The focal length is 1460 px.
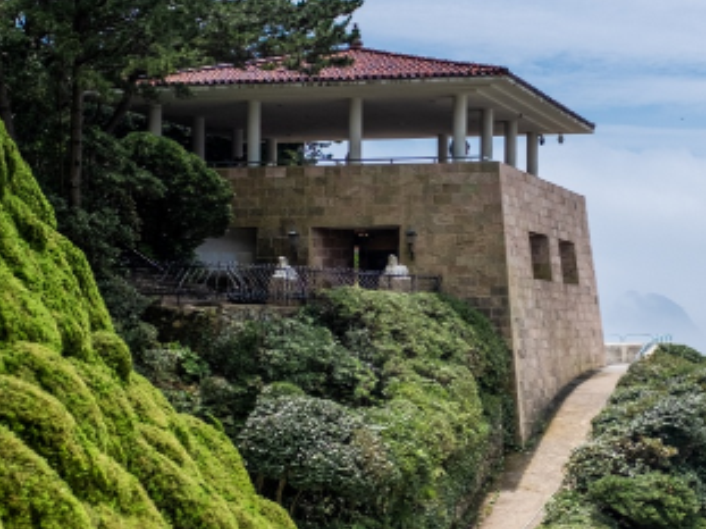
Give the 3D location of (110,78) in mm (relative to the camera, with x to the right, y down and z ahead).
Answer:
(-3634, -2797, 22754)

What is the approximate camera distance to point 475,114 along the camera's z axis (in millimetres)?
36811

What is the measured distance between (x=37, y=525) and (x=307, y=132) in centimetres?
3215

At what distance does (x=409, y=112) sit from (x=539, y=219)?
427cm

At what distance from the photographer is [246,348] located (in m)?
22.3

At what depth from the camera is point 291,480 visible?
19.4 metres

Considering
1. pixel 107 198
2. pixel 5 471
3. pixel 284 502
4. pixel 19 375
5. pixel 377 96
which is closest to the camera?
pixel 5 471

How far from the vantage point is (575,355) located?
3259 centimetres

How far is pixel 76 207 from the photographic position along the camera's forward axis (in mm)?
22114

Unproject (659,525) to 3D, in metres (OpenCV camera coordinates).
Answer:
(4.88, 4.17, 22.79)

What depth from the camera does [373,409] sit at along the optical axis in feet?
71.6

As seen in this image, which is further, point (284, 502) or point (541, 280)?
point (541, 280)

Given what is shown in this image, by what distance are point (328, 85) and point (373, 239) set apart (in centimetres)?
402

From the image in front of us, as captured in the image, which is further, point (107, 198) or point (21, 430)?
point (107, 198)

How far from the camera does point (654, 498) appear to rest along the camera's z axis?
22841 mm

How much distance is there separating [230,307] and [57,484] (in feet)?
57.9

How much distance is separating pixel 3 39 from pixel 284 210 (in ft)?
32.0

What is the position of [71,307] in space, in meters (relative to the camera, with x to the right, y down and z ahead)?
(-1.49, 0.23, 7.97)

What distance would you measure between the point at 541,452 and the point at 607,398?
3725 millimetres

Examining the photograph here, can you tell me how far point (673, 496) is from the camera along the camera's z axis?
23.0m

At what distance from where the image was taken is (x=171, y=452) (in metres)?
7.81

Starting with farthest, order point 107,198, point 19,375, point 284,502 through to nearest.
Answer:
point 107,198, point 284,502, point 19,375
